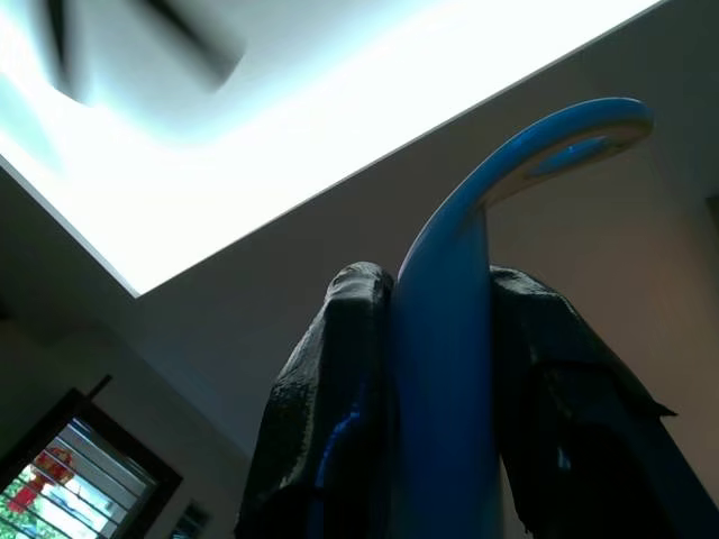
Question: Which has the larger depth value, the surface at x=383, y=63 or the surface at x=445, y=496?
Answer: The surface at x=383, y=63

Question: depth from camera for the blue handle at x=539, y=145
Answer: 2.9 inches

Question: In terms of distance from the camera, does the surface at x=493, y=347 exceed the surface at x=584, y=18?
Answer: Nope

